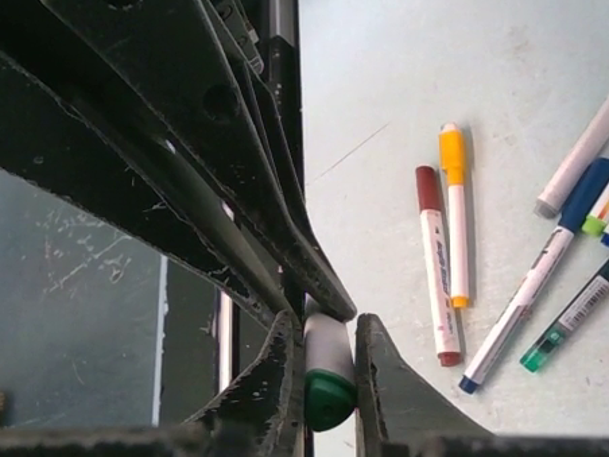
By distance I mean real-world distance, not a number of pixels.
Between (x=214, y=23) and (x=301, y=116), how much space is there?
33.8 cm

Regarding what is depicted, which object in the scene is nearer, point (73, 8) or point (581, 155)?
point (73, 8)

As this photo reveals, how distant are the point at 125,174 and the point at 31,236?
1.917ft

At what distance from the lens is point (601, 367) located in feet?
0.884

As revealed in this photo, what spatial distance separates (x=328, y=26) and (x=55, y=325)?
14.69 inches

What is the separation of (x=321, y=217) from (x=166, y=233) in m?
0.275

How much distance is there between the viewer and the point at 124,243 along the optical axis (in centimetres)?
53.6

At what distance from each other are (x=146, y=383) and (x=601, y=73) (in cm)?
38.5

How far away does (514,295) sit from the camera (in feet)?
0.980

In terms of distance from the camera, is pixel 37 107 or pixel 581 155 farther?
pixel 581 155

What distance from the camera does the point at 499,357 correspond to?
30.1 cm

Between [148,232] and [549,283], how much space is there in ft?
0.762

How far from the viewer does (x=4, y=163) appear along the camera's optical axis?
0.361 feet

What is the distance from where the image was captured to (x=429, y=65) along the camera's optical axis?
1.282ft

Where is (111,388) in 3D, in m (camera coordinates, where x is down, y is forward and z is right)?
(0.134, 0.485, -0.160)

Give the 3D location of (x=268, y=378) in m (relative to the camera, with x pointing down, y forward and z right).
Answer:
(0.026, 0.099, -0.006)

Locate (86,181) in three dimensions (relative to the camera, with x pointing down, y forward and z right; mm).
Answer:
(-9, 120, -44)

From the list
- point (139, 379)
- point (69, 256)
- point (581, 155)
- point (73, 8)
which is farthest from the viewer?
point (69, 256)

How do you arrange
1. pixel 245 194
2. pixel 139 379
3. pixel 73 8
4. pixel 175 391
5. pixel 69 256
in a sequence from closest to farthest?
pixel 73 8 → pixel 245 194 → pixel 175 391 → pixel 139 379 → pixel 69 256

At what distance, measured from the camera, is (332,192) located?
410 millimetres

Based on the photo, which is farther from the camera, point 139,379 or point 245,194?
point 139,379

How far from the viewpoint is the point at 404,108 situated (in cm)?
39.3

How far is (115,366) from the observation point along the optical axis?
0.491 m
